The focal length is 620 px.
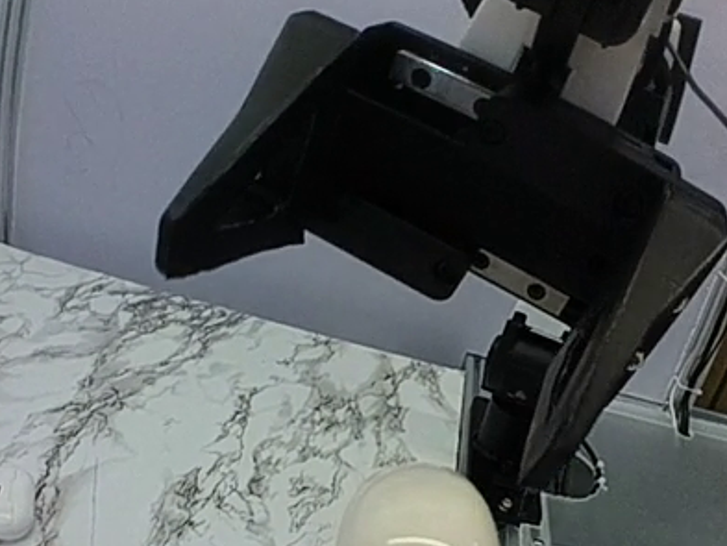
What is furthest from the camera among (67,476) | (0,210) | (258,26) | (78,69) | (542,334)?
(0,210)

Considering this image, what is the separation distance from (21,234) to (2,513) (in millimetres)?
632

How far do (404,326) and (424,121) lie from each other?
0.628 metres

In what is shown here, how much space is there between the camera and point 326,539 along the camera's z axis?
0.441 meters

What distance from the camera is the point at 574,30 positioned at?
0.134 metres

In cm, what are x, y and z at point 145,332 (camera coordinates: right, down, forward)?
(-24.7, 6.5, 67.6)

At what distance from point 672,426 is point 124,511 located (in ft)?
2.099

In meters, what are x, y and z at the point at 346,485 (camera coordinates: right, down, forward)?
(-0.016, 0.178, 0.505)

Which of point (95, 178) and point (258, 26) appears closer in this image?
point (258, 26)

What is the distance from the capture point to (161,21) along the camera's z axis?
29.07 inches

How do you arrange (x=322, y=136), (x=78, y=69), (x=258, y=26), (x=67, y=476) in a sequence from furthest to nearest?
(x=78, y=69) > (x=258, y=26) > (x=67, y=476) > (x=322, y=136)

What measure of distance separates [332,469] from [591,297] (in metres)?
0.395

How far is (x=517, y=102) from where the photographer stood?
151mm

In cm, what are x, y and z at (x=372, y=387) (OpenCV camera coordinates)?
(1.0, 12.4, 66.7)

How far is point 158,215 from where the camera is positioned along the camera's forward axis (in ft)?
2.690

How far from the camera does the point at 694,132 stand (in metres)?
0.644

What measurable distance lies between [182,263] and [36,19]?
2.818 ft

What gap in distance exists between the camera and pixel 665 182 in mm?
141

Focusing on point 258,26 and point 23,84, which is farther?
point 23,84

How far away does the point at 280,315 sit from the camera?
2.675ft

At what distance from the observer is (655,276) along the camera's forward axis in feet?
0.398

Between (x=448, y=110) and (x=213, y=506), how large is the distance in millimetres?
385
